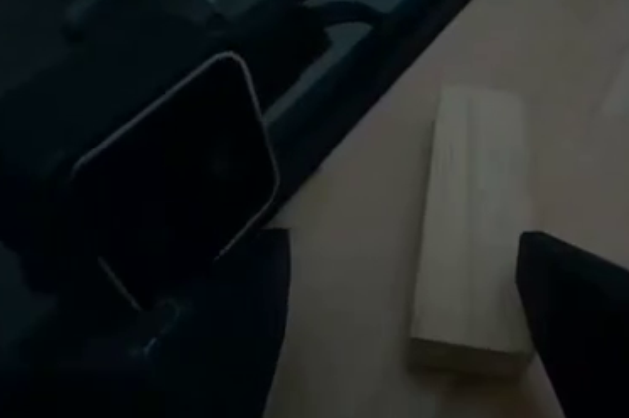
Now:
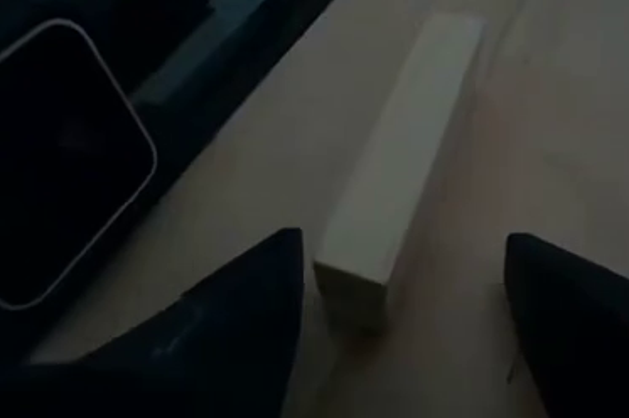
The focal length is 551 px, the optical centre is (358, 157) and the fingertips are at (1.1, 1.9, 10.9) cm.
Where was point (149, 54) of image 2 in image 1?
[277, 83]
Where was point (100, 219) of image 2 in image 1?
[224, 238]
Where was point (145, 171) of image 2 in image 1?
[267, 196]
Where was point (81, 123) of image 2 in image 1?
[227, 148]
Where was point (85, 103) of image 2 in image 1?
[233, 130]
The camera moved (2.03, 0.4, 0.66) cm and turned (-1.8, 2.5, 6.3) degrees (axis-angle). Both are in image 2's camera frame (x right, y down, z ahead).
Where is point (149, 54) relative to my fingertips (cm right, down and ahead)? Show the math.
In image 1: (277, 83)
Lens distortion: small
With the camera's turn undone = (277, 83) rotated by (1.8, -2.5, -6.3) degrees = (243, 75)
Parallax in x = 243 − 149 = 94 px
Pixels from centre = 243 − 358 = -115 px
Depth = (focal length × move right − pixels from centre × move ahead) / parallax = (551 × 2.03 − (-115) × 0.66) / 94 = (1118.53 − (-75.9)) / 94 = 1194.43 / 94 = 12.7 cm
Right of the camera = (x − centre x) × depth / focal length = (149 − 358) × 12.7 / 551 = -4.8 cm
Down from the camera = (y − centre y) × depth / focal length = (54 − 157) × 12.7 / 551 = -2.4 cm
Offset = (right, down, depth) − fingertips = (-4.8, -2.4, 12.7) − (1.1, 1.9, 10.9) = (-5.9, -4.3, 1.8) cm
Between the fingers? no
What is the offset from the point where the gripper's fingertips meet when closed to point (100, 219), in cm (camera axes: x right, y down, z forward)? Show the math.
In image 1: (224, 238)
Lens distortion: small
With the camera's turn undone = (224, 238) rotated by (1.8, -2.5, -6.3) degrees = (208, 237)
Parallax in x = 208 − 100 = 108 px
Pixels from centre = 208 − 358 = -150 px
Depth = (focal length × move right − pixels from centre × move ahead) / parallax = (551 × 2.03 − (-150) × 0.66) / 108 = (1118.53 − (-99)) / 108 = 1217.53 / 108 = 11.3 cm
Right of the camera = (x − centre x) × depth / focal length = (100 − 358) × 11.3 / 551 = -5.3 cm
Down from the camera = (y − centre y) × depth / focal length = (219 − 157) × 11.3 / 551 = 1.3 cm
Offset = (right, down, depth) − fingertips = (-5.3, 1.3, 11.3) − (1.1, 1.9, 10.9) = (-6.4, -0.6, 0.4) cm
Between the fingers? no
